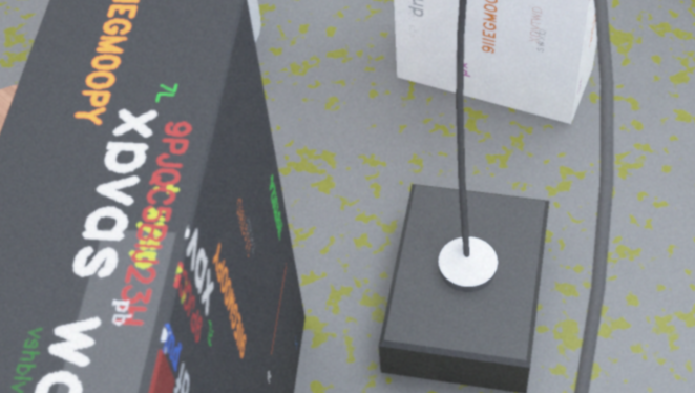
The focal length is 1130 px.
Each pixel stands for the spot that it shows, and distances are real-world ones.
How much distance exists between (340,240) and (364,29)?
13.5 cm

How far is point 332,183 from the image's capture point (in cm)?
54.3

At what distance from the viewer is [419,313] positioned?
46.6cm

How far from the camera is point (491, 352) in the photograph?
45.3 centimetres

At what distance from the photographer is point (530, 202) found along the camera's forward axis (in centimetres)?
49.6

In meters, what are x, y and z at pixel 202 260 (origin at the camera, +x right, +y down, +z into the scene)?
(-0.039, 0.017, 0.304)

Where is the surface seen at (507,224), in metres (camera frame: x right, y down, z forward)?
(0.070, 0.012, 0.490)

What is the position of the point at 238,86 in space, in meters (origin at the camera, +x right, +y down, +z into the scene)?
(-0.033, -0.033, 0.339)

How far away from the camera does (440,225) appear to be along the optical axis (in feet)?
1.61

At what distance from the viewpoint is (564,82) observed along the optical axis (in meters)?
0.53

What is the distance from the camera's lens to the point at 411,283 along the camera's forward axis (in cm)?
47.5

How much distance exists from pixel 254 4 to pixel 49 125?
0.29 metres

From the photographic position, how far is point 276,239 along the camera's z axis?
1.366ft

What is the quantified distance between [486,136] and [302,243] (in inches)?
4.23

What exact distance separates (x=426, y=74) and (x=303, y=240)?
0.11 meters

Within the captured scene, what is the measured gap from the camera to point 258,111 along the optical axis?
0.37 metres
